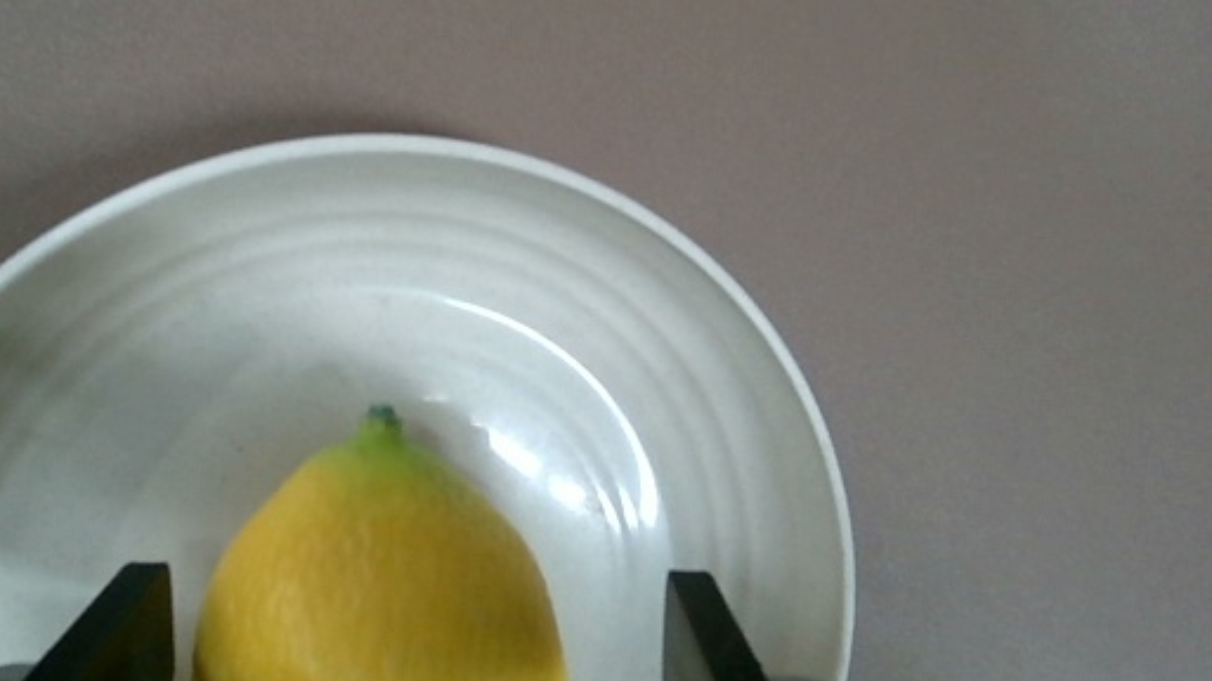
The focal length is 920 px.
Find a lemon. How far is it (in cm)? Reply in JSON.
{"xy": [379, 658], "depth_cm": 13.1}
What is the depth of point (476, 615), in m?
0.14
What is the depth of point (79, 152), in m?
0.17
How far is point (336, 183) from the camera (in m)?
0.16
